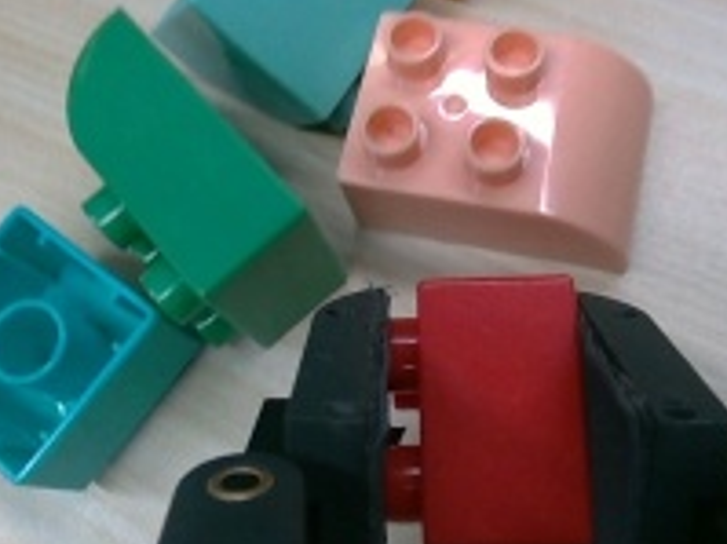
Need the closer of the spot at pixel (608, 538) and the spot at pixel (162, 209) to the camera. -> It's the spot at pixel (608, 538).
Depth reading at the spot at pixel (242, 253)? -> 11.1 cm, roughly.
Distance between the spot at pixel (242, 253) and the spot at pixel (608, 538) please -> Close to 6.0 cm.
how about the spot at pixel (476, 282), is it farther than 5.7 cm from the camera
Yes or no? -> Yes
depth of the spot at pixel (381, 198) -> I'd say 12.6 cm.
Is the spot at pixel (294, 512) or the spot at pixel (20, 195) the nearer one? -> The spot at pixel (294, 512) is closest.
